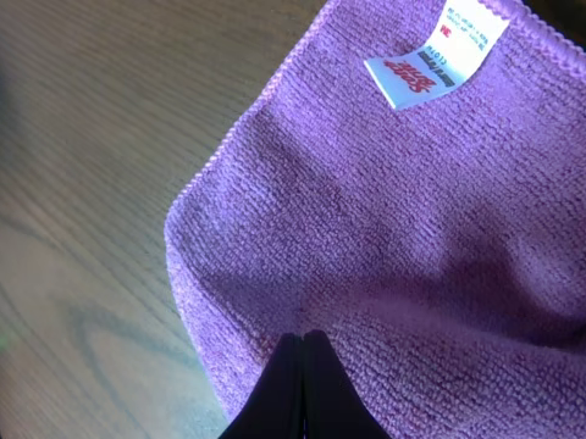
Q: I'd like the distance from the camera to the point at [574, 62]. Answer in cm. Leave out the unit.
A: 9.4
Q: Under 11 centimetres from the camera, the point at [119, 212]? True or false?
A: False
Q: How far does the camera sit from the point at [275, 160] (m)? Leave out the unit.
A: 0.139
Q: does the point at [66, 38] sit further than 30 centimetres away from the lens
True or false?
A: False
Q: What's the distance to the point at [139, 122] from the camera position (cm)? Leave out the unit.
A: 18.3
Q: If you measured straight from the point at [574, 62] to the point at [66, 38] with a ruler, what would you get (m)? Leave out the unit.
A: 0.211
